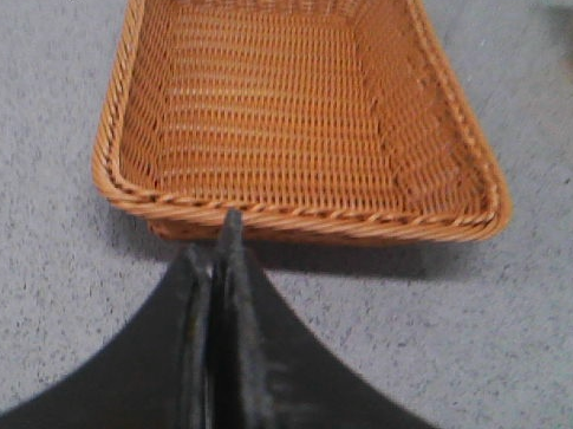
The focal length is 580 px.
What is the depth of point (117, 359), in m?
0.076
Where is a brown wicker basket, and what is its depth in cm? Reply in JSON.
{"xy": [285, 91], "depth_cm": 47.3}
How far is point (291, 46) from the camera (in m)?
0.526
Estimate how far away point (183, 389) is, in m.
0.069
